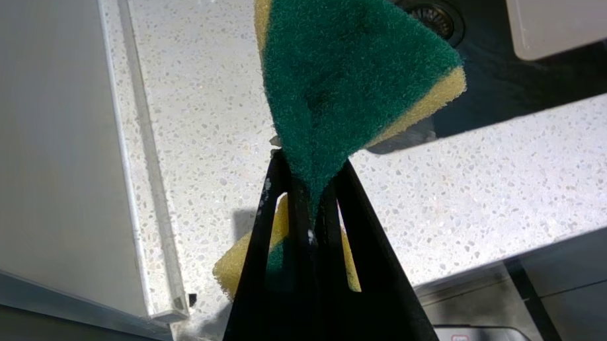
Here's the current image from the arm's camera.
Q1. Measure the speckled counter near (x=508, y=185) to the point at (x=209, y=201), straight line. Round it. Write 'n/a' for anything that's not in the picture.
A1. ~9 inches

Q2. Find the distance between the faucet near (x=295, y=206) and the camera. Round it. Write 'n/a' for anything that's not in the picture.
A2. n/a

